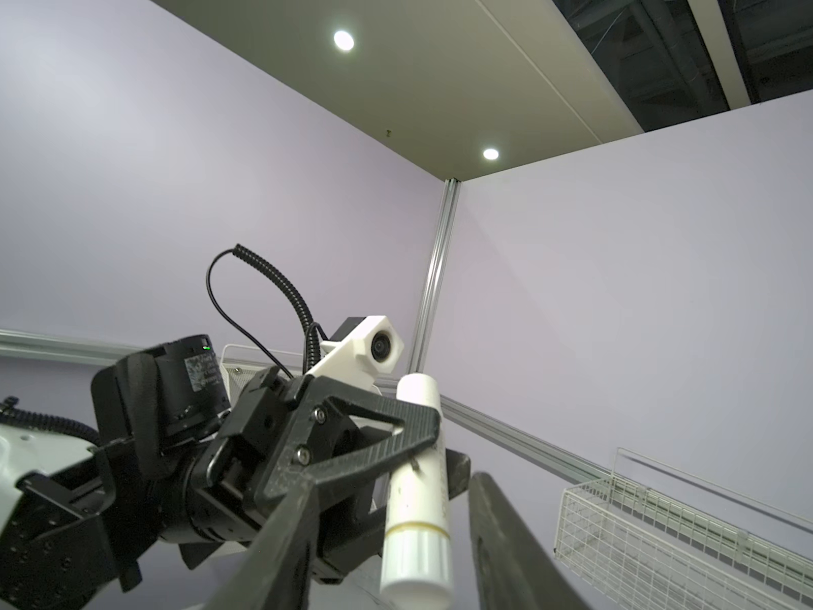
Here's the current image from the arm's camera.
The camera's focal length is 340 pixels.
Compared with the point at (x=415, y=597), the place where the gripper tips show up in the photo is higher.
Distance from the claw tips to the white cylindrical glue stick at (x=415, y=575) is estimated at 0.035 m.
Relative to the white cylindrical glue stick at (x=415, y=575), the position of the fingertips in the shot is higher.
